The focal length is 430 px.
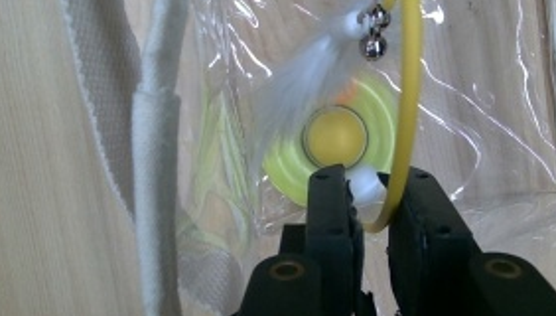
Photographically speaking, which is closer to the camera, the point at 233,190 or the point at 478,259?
the point at 478,259

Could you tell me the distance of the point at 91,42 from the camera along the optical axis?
121mm

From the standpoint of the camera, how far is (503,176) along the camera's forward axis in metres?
0.29

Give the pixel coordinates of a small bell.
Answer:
[369,44]

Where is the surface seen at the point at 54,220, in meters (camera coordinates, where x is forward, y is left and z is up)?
(0.298, 0.144, -0.041)

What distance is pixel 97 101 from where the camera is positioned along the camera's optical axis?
12.1cm

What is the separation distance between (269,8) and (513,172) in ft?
0.68

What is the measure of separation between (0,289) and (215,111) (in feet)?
0.59

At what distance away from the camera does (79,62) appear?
0.390 ft

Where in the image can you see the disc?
[336,137]

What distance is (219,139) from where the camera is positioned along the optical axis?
0.964 ft

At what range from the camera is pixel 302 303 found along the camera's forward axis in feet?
0.21

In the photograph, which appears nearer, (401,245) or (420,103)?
(401,245)

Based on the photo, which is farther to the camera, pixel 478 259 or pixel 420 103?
pixel 420 103

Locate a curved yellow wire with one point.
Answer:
(409, 81)

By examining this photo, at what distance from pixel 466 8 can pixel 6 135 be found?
316 millimetres

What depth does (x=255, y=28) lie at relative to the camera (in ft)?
0.95

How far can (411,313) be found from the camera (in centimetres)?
7.9

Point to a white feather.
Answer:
(298,81)

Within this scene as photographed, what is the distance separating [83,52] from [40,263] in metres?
0.23

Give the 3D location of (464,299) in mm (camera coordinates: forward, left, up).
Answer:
(70, -32, -25)
